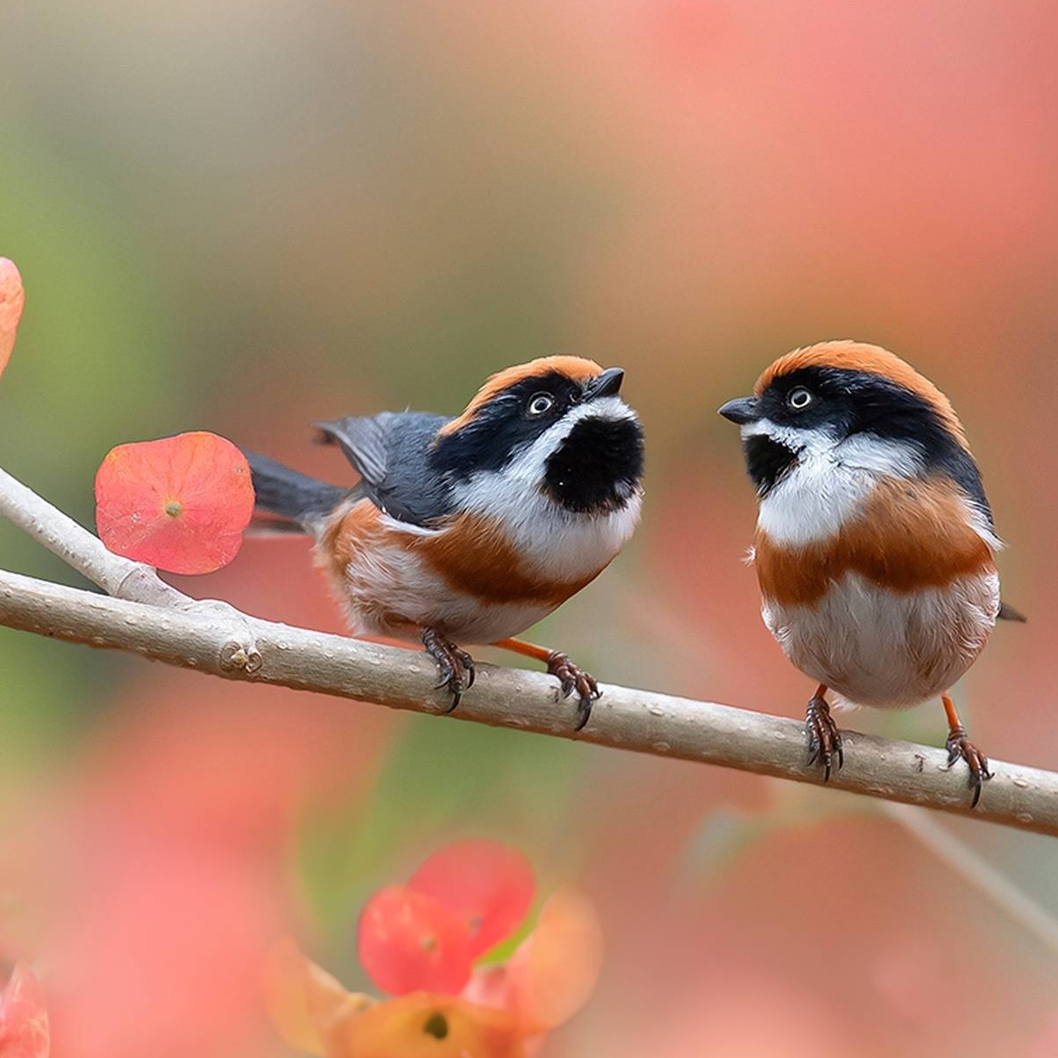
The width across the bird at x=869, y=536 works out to 4.0 cm.
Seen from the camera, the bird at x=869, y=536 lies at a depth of 43.0 cm.
